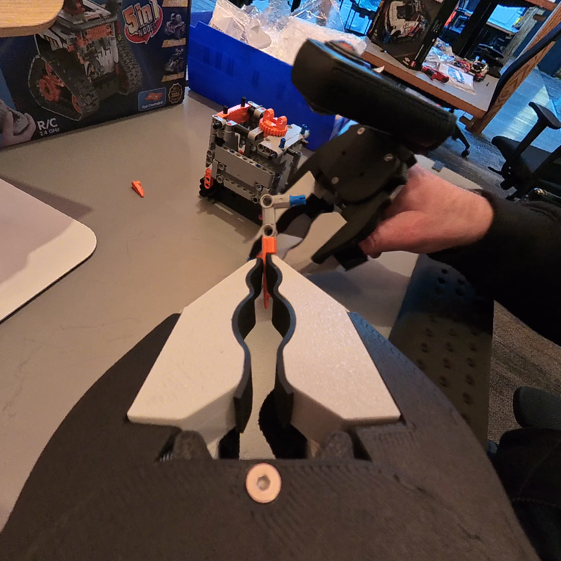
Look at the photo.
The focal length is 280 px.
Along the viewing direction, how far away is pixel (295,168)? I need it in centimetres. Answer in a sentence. The camera is separated from pixel (295,168) by 33.3 centimetres.
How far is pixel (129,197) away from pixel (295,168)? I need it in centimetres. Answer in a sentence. Measured point to point, pixel (129,197) and pixel (295,168) are 19.2 centimetres apart.
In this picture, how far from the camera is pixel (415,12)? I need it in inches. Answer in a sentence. The camera is separated from pixel (415,12) by 54.2 inches.
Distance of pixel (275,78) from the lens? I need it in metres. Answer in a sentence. The distance between the lens and pixel (275,78) is 0.445 metres.
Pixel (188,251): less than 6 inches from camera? nope
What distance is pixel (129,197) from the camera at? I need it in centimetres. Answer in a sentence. Looking through the camera, pixel (129,197) is about 31.1 centimetres away.
